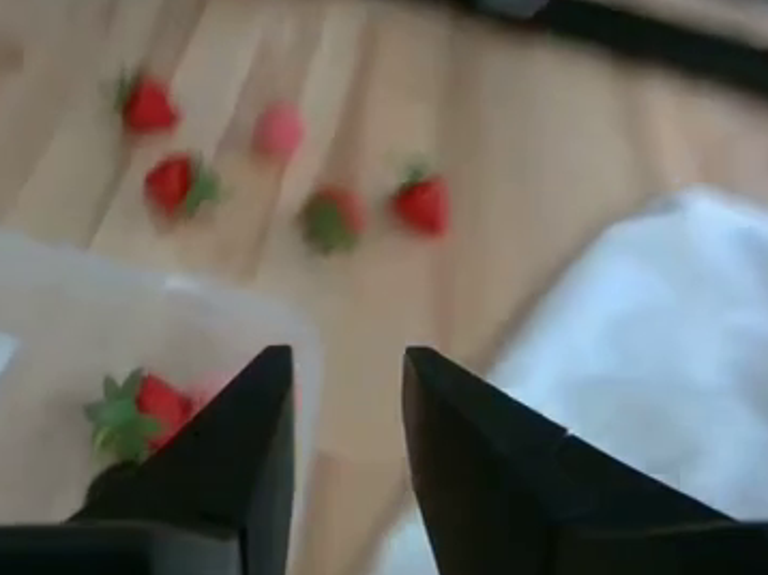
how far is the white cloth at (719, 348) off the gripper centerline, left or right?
The left-right offset of the white cloth with respect to the end effector is 0.227 metres to the right.

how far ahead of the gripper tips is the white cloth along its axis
The gripper's remaining advance to be level with the white cloth is 0.255 metres.

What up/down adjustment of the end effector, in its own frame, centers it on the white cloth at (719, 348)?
The up/down move of the end effector in its own frame that lines it up with the white cloth at (719, 348) is 0.131 metres down.

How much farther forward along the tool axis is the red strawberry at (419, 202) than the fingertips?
The axial distance from the jaws to the red strawberry at (419, 202) is 0.299 metres.

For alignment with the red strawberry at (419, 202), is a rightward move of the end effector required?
Yep.

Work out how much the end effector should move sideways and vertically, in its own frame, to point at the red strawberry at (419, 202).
The sideways and vertical offset from the gripper's axis to the red strawberry at (419, 202) is 0.059 metres to the right and 0.058 metres down.

